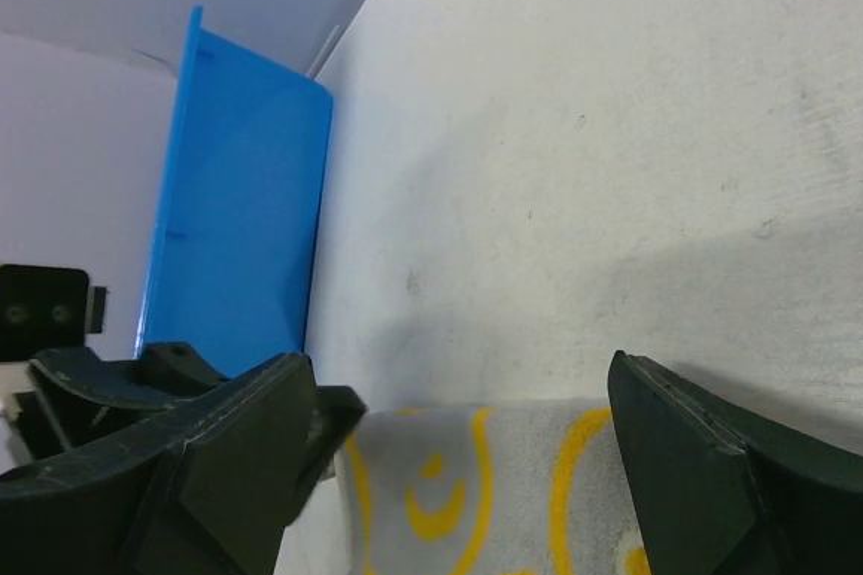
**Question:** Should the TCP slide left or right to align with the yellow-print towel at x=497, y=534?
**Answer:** Relative to my fingers, the yellow-print towel is on my right.

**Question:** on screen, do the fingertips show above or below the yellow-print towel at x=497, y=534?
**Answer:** The fingertips appear above the yellow-print towel at x=497, y=534 in the 2D image.

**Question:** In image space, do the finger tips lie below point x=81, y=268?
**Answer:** Yes.

